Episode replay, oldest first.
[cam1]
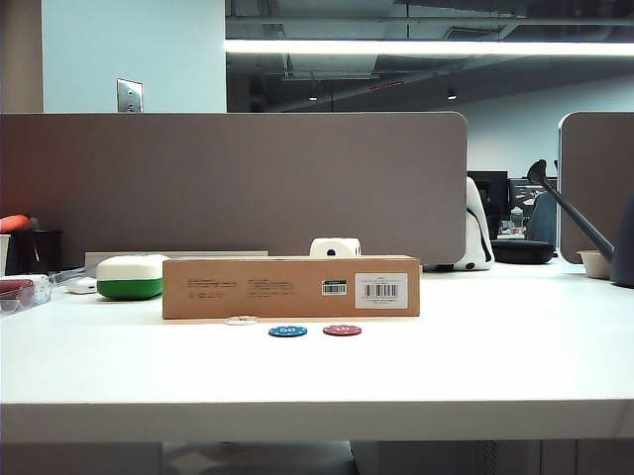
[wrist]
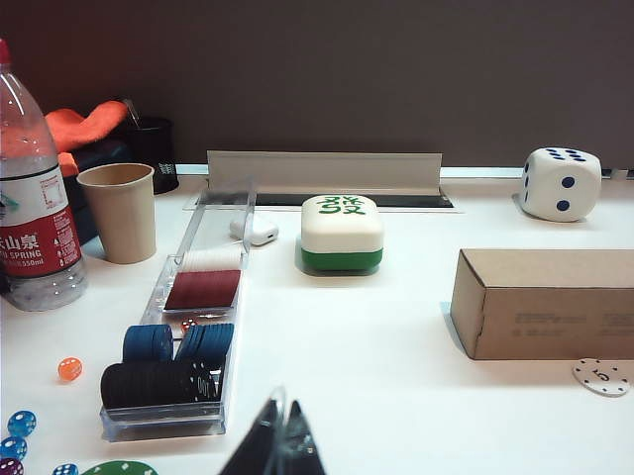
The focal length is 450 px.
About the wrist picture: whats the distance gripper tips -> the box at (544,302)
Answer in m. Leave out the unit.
0.297

